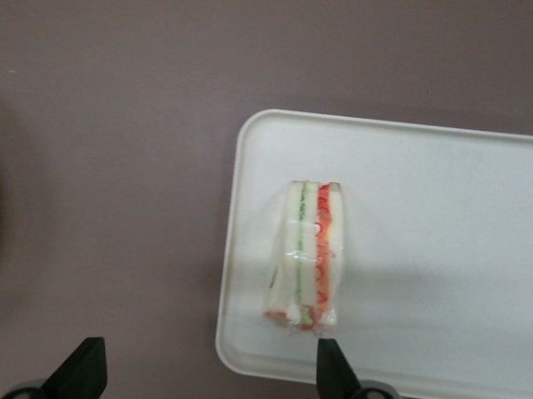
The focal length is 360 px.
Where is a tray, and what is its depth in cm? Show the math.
Location: (425, 175)
Edges: (375, 379), (401, 124)
Span in the image = √((401 − 375)² + (379 − 124)²) = 256 px
True span ≈ 25.5 cm
Distance from the camera = focal length × true span / span in the image = 360 × 25.5 / 256 = 35.9 cm
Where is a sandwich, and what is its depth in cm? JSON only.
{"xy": [308, 255], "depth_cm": 29.4}
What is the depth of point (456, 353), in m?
0.36
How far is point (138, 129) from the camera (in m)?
0.36
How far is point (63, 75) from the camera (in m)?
0.36
